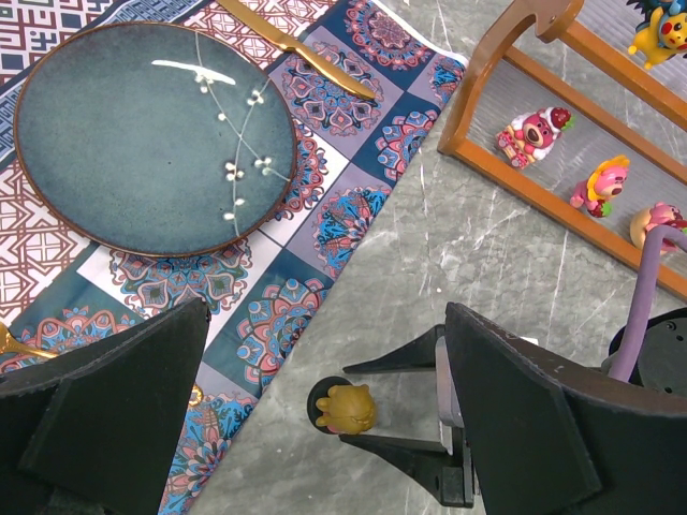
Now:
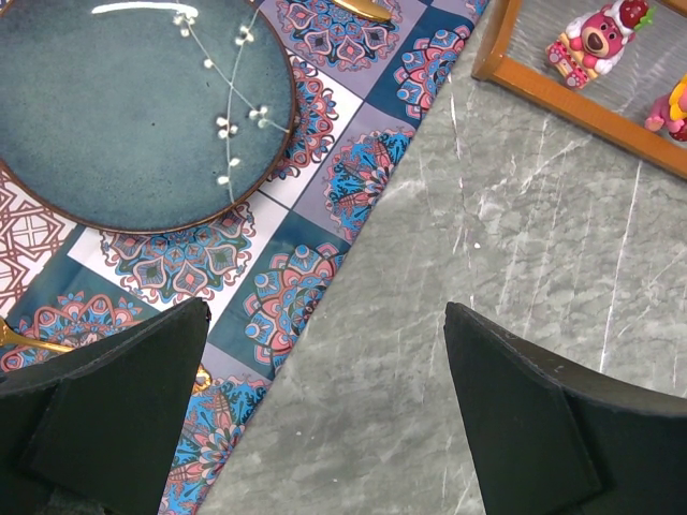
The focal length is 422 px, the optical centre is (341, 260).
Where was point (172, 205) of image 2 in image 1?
[182, 234]
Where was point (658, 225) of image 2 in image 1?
[581, 284]
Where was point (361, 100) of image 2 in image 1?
[347, 160]
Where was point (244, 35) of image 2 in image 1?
[255, 98]
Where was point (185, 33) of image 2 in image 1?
[204, 90]
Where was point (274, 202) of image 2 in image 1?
[269, 239]
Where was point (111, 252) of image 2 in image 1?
[118, 272]
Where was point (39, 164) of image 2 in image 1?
[64, 187]
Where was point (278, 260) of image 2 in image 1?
[270, 290]
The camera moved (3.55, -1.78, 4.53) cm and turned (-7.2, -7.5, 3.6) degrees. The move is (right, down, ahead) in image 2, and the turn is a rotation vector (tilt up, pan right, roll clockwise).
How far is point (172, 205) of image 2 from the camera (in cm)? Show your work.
Same point in image 1: (182, 234)
Lens distortion: small
With the camera's turn undone = (182, 234) rotated by (7.2, 7.5, -3.6) degrees = (238, 190)
Shift in x = 238 - 172 = 66 px
Pixels from centre = 238 - 341 = -103 px
Depth = (focal length * move right - pixels from centre * move ahead) / shift = (422 * 3.55 - (-103) * 4.53) / 66 = (1498.1 - (-466.59)) / 66 = 1964.69 / 66 = 29.8 cm
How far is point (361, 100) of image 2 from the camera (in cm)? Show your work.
Same point in image 1: (347, 160)
Lens distortion: small
With the camera's turn undone = (347, 160) rotated by (7.2, 7.5, -3.6) degrees = (396, 99)
Shift in x = 396 - 361 = 35 px
Pixels from centre = 396 - 341 = 55 px
Depth = (focal length * move right - pixels from centre * move ahead) / shift = (422 * 3.55 - 55 * 4.53) / 35 = (1498.1 - 249.15) / 35 = 1248.95 / 35 = 35.7 cm
